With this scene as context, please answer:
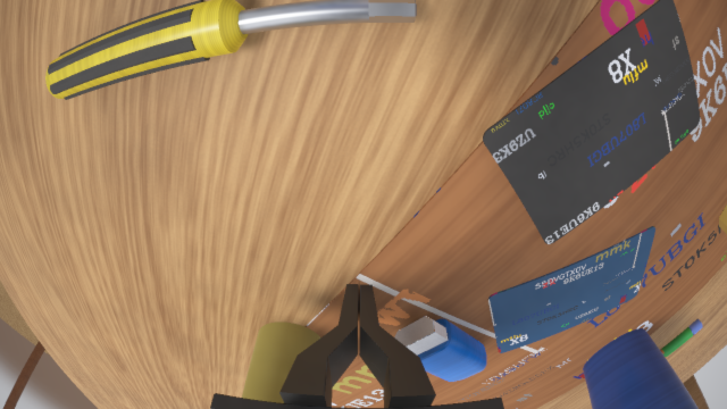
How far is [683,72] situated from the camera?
0.062 m

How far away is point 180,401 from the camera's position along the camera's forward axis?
0.703 feet

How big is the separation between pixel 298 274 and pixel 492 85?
0.089 meters

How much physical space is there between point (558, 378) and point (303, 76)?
0.792 feet

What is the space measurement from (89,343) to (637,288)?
38.0cm

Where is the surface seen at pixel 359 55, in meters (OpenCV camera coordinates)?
(-0.001, -0.036, 0.072)

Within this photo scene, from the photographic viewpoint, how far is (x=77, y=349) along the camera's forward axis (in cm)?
18.8

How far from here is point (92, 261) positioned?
0.116 metres

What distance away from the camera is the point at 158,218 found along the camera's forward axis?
0.328 feet

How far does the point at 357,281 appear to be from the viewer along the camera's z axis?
11.2 cm

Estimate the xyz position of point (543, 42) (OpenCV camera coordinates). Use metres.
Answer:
(0.047, -0.043, 0.067)

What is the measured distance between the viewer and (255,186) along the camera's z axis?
92 mm

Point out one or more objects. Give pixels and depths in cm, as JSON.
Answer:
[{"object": "cylinder", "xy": [275, 359], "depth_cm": 11.2}, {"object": "screwdriver", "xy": [199, 38], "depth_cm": 5.6}, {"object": "plug", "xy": [444, 349], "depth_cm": 11.2}, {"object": "card", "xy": [570, 293], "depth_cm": 11.8}]

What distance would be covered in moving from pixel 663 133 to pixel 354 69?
0.109 m

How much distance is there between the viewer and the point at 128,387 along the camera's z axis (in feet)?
0.721
